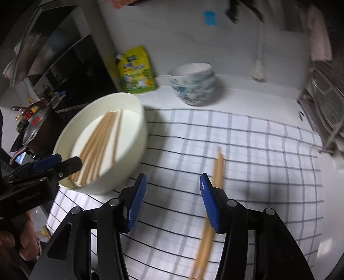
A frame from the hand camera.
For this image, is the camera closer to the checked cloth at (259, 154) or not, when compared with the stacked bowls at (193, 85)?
Yes

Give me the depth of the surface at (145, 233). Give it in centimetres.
19.1 centimetres

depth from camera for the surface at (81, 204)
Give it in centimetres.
24.1 centimetres

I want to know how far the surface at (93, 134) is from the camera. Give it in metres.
0.345 metres

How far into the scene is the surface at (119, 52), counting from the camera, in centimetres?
39.0 centimetres

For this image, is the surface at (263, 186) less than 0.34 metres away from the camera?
Yes

